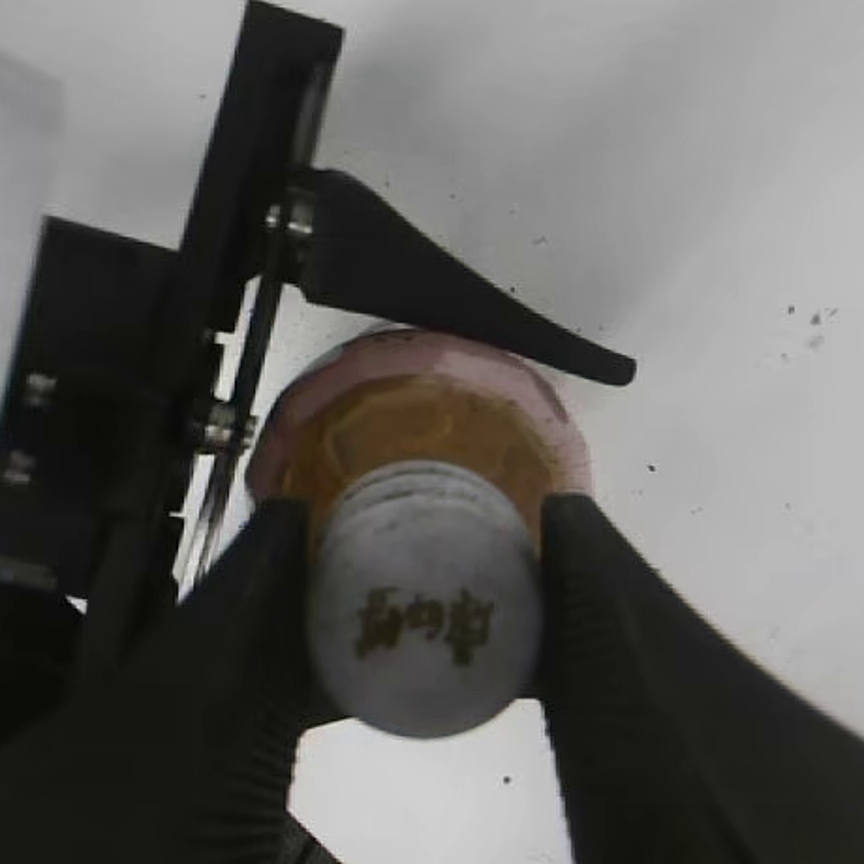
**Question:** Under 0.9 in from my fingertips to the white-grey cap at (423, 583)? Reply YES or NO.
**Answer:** YES

